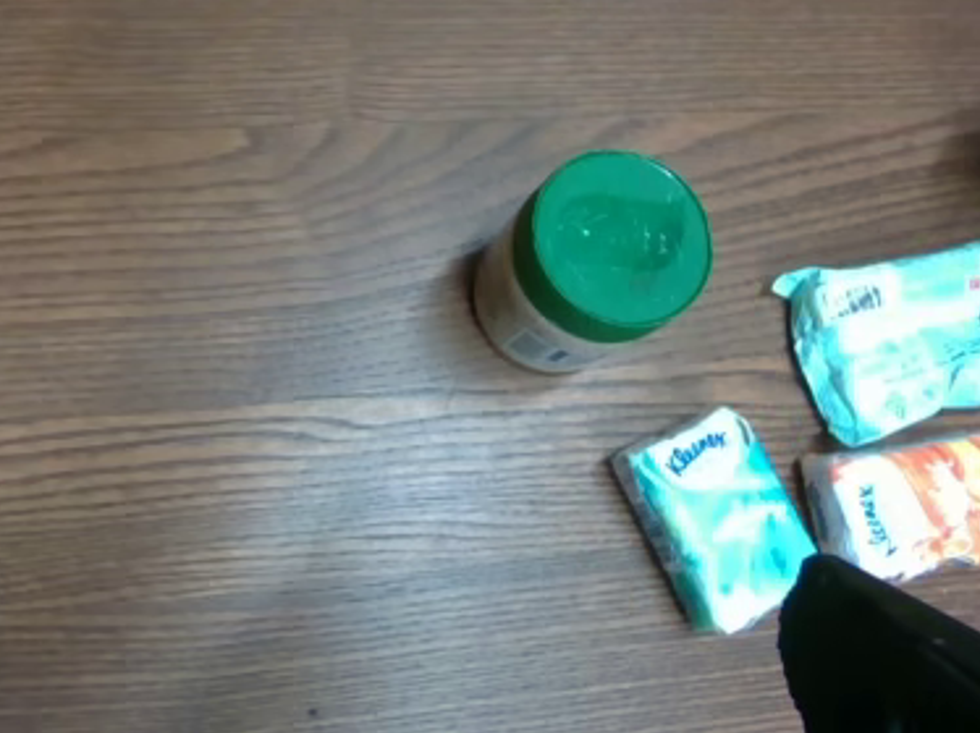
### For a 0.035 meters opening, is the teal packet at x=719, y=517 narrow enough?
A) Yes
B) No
B) No

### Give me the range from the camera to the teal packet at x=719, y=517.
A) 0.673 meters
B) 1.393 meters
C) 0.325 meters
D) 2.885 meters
C) 0.325 meters

